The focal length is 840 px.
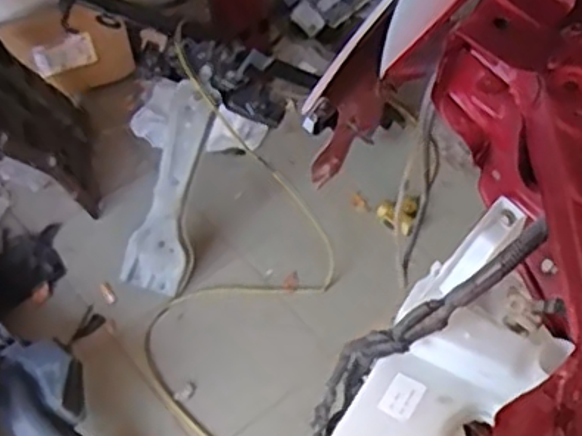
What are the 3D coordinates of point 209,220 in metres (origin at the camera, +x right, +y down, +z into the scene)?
(-0.168, 0.005, 1.754)

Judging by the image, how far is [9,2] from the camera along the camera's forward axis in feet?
5.778

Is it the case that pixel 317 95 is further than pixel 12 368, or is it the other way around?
pixel 12 368

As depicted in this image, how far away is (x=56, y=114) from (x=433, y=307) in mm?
1187

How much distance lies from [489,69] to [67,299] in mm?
1207

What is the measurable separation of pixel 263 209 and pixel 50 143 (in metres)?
0.440

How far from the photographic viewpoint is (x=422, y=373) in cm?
74.2

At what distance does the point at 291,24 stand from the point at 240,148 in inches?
16.82

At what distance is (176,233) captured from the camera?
1614 mm

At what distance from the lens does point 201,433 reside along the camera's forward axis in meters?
1.504

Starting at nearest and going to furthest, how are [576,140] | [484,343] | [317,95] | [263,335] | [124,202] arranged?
[576,140], [317,95], [484,343], [263,335], [124,202]

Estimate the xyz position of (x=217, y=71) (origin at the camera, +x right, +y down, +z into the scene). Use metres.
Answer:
(-0.137, -0.275, 1.583)

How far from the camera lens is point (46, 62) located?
1.834 meters

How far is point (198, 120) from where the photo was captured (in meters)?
1.604

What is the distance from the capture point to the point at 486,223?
0.733 m

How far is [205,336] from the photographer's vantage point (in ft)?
5.318

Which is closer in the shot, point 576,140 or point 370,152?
point 576,140

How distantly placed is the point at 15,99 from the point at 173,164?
302 mm

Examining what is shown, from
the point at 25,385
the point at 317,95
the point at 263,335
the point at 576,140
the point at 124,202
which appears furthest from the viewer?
the point at 124,202

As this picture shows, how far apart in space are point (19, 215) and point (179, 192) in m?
0.391

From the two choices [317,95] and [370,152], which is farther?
[370,152]

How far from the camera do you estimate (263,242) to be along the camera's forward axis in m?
1.729

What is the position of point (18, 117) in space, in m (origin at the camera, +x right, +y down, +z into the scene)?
(-0.486, -0.180, 1.526)
